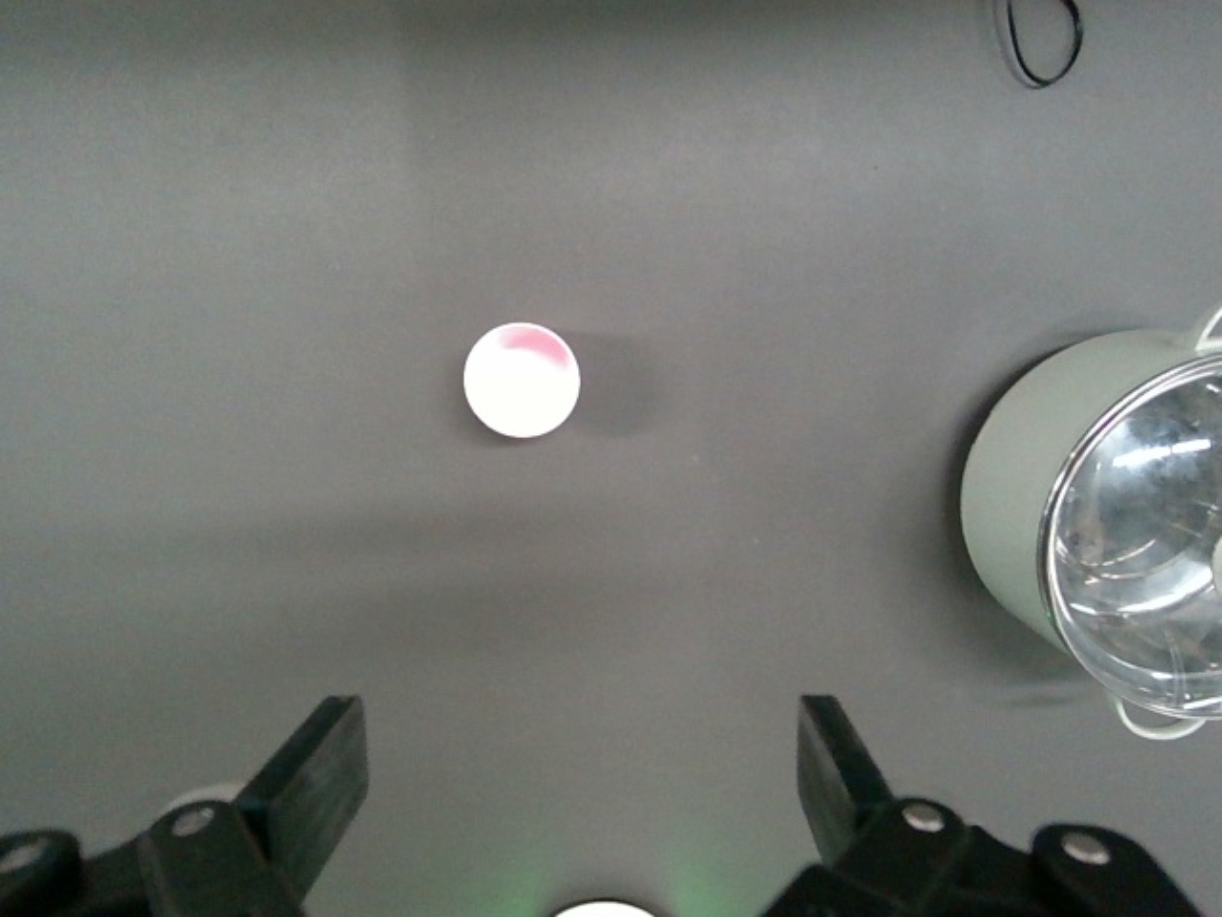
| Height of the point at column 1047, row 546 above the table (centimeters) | 12.7 |
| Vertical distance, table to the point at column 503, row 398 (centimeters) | 1.8 |
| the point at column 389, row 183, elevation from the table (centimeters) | 0.0 |
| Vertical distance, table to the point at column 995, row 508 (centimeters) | 6.4 |
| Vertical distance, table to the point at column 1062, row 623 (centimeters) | 13.2 |
